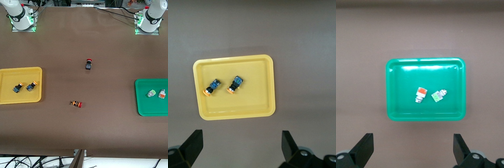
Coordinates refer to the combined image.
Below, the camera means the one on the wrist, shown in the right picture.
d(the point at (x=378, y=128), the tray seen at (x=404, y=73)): 28.2 cm
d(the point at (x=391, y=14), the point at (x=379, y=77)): 27.5 cm
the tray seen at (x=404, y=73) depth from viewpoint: 59.7 cm
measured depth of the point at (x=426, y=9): 57.2 cm
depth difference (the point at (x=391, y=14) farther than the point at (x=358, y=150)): 46.7 cm
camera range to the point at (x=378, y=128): 62.7 cm
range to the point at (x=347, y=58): 61.0 cm
